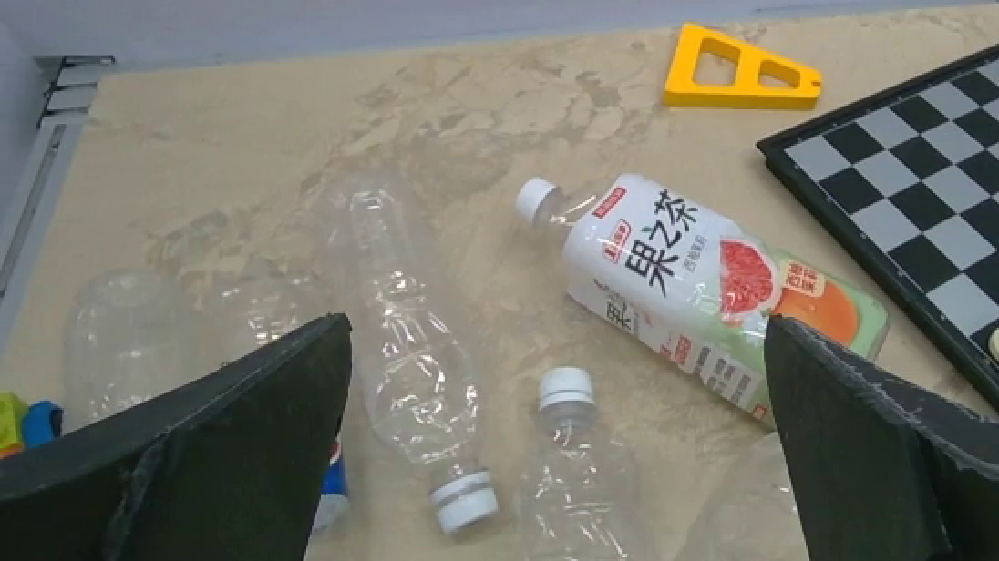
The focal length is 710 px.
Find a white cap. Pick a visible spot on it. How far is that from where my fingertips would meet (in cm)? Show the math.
Where the fingertips would meet: at (555, 334), depth ≈ 14.8 cm
White cap: at (566, 385), depth ≈ 38.7 cm
Ahead = object depth - fingertip depth = 38.7 - 14.8 = 23.9 cm
Right of the fingertips ≈ -0.8 cm
Down from the fingertips ≈ 6.7 cm
Total distance = √(ahead² + right² + down²) = √(23.9² + (-0.8)² + 6.7²) = 24.8 cm
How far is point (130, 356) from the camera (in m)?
0.371
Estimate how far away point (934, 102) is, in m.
0.571
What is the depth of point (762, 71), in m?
0.605
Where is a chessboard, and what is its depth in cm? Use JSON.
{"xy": [934, 175], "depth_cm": 51.9}
